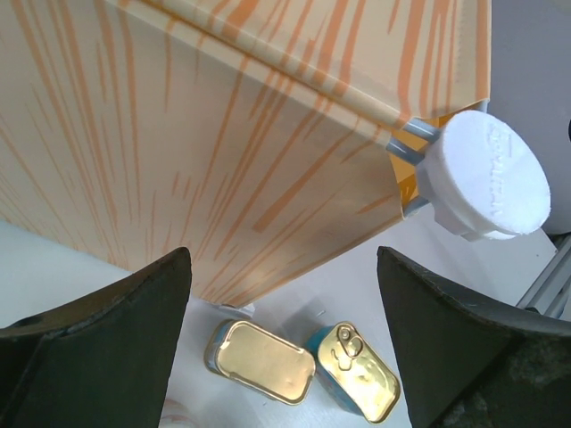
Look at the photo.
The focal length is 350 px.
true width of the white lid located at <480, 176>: 0.036 metres
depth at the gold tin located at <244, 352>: 0.315 metres
